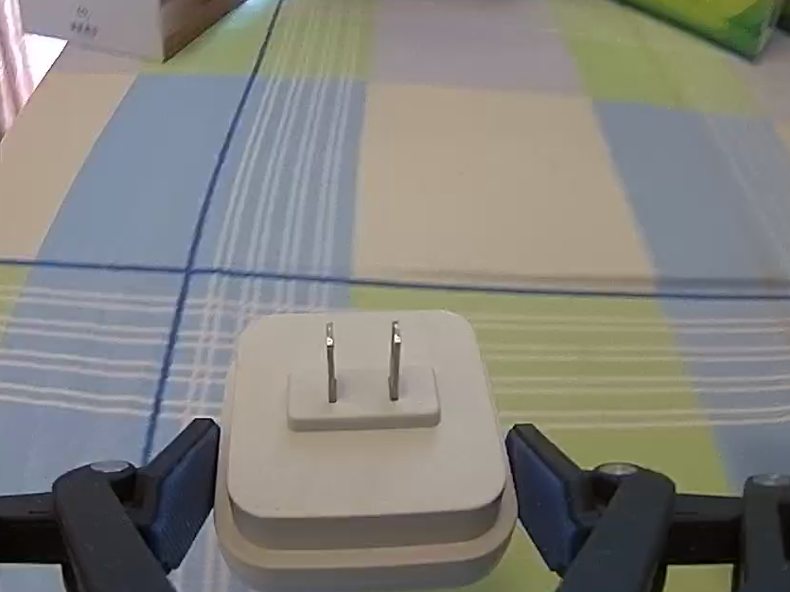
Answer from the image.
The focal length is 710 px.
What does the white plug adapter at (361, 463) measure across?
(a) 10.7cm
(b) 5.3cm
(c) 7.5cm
b
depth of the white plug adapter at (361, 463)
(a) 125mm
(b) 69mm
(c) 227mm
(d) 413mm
a
